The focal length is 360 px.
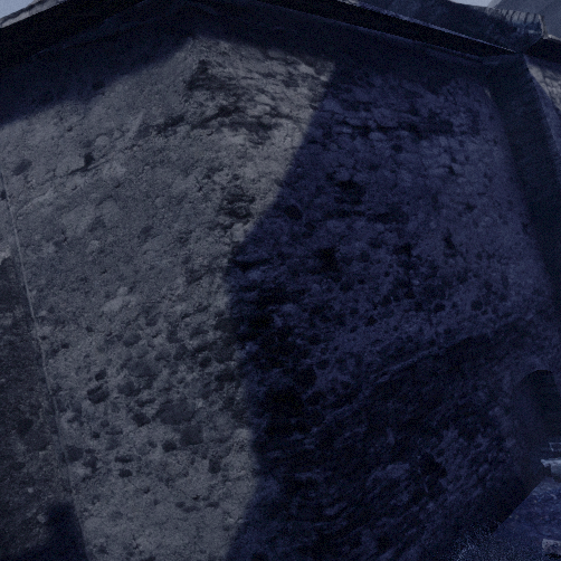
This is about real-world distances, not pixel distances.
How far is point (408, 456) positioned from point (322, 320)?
190 centimetres

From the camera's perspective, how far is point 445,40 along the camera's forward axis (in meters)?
6.04

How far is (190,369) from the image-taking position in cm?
390

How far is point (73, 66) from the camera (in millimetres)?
4485

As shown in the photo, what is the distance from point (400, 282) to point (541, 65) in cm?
579

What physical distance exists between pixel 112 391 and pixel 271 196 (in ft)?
9.35

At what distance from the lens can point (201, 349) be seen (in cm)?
388

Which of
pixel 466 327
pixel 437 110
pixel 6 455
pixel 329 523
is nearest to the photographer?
pixel 329 523

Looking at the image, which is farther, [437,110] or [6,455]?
[437,110]

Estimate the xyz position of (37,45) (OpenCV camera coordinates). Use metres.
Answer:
(-2.83, -2.74, 4.39)

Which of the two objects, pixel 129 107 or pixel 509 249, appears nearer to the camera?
pixel 129 107

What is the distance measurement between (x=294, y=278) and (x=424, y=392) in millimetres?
2223

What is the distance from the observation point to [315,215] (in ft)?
14.0

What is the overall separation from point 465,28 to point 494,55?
950 mm

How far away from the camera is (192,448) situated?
12.6 ft

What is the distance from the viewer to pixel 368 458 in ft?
12.4

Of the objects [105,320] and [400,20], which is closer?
[105,320]

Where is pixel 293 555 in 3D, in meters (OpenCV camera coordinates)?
(0.14, 2.79, 3.52)

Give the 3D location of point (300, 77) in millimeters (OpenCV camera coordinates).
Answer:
(264, -2609, 4699)

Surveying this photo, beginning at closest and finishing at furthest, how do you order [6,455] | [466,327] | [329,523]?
[329,523]
[6,455]
[466,327]

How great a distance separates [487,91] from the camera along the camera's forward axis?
22.8ft

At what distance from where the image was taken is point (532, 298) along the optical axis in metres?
6.14

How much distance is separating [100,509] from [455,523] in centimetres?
417
